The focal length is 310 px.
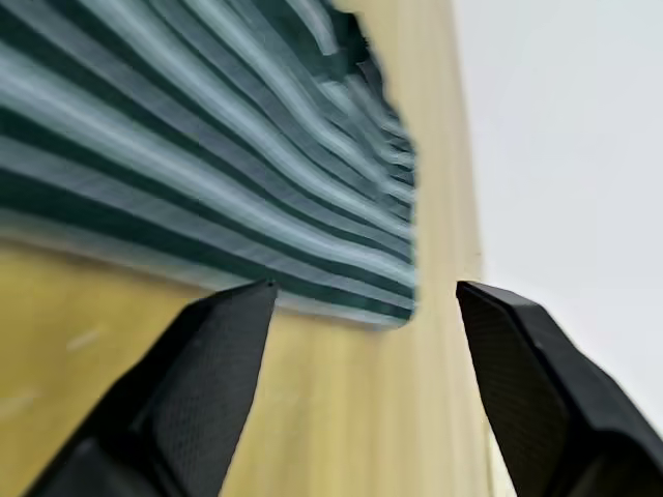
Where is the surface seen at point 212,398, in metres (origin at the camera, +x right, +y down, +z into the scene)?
(-0.025, 0.028, 0.065)

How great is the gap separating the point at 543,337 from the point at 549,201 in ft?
2.090

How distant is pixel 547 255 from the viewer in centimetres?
56.2

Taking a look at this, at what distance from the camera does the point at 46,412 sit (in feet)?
0.381

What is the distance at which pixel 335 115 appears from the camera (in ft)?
0.823

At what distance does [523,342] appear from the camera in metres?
0.063

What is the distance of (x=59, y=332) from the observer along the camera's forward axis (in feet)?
0.400

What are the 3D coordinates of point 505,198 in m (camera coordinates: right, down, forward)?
(0.328, -0.129, 0.605)

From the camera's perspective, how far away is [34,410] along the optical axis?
0.114 meters

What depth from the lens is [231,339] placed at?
72 mm

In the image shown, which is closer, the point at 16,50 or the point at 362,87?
the point at 16,50

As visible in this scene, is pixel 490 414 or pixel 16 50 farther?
pixel 16 50

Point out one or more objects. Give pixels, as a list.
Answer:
- T-shirt (206, 155)

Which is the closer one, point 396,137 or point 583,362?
point 583,362

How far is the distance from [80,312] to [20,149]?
64 mm

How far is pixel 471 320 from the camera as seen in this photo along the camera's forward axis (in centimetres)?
8.8

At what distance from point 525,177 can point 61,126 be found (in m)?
0.678

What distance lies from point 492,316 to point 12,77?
179 mm
